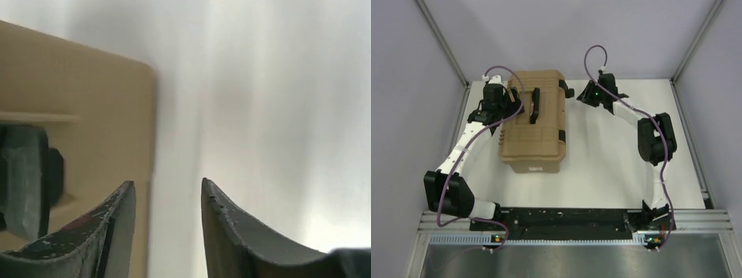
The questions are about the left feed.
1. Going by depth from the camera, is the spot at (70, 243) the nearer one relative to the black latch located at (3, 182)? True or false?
True
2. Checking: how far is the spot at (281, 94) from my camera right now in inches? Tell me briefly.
About 8.5 inches from the camera.
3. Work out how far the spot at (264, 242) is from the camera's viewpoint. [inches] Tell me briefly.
Depth: 3.1 inches.
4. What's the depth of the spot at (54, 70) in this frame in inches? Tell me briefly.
I'd say 7.4 inches.
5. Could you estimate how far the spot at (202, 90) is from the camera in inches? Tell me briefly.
Its depth is about 10.0 inches.
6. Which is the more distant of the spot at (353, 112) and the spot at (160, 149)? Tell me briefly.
The spot at (160, 149) is more distant.
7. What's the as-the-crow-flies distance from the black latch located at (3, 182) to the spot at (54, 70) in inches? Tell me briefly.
Looks like 3.2 inches.
